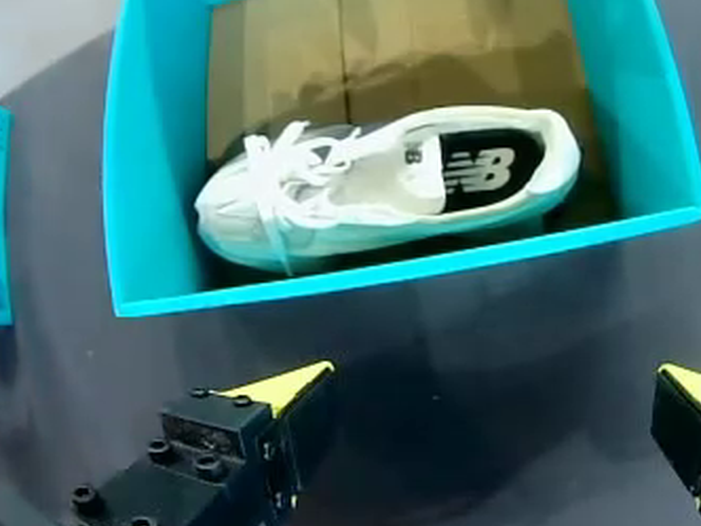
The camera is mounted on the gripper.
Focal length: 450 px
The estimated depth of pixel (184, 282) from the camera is 353 millimetres.
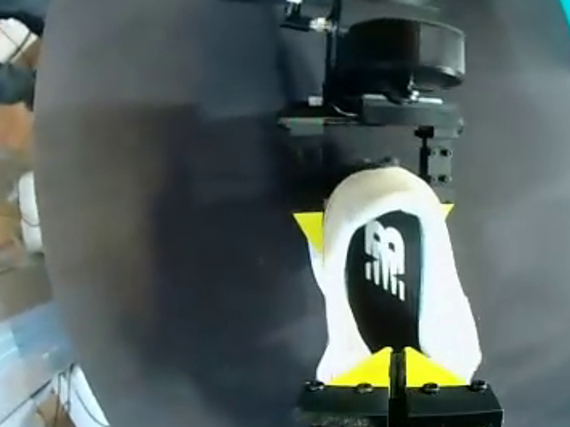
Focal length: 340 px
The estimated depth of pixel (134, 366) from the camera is 292 millimetres.
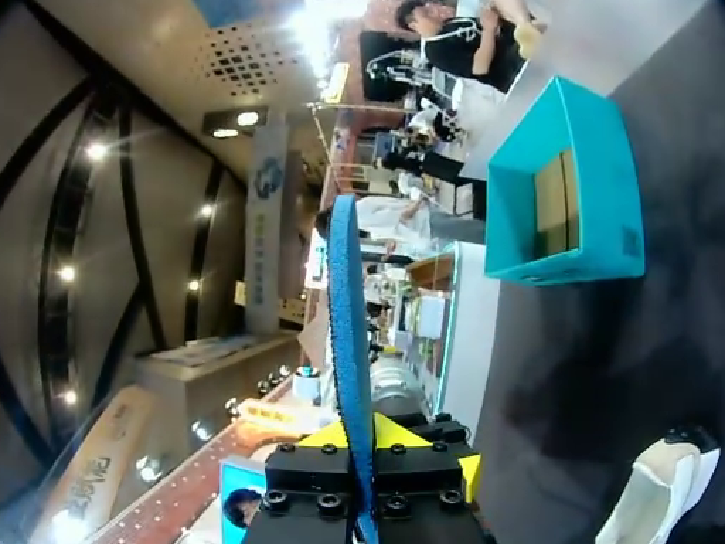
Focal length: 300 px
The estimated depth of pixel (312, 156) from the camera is 6524 millimetres.
